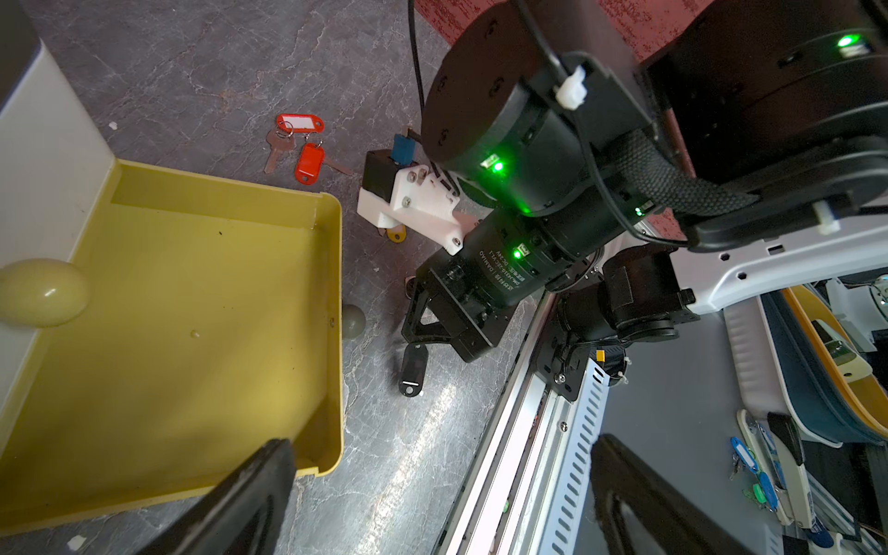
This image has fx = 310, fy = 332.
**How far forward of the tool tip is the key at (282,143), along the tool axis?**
Measured along the approach axis, the fingertips are short of the key at (282,143) by 28.7cm.

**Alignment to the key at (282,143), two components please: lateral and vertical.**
For the TCP to aim directly at the key at (282,143), the required in-plane correction is 16.5cm left and 5.5cm up.

